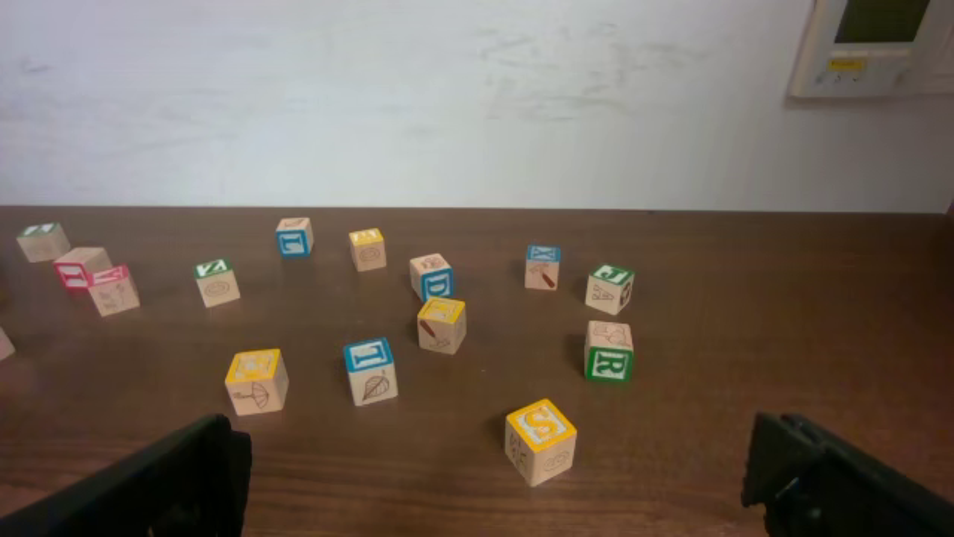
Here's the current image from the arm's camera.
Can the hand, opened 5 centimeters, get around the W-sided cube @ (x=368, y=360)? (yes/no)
Yes

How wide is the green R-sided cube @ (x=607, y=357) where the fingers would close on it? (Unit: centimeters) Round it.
3 centimeters

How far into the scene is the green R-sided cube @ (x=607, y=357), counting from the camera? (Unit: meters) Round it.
0.34 meters

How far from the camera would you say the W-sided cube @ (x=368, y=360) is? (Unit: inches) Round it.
13 inches

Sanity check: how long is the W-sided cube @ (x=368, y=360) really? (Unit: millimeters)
41 millimeters

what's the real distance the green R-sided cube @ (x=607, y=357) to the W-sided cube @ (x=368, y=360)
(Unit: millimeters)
163 millimeters

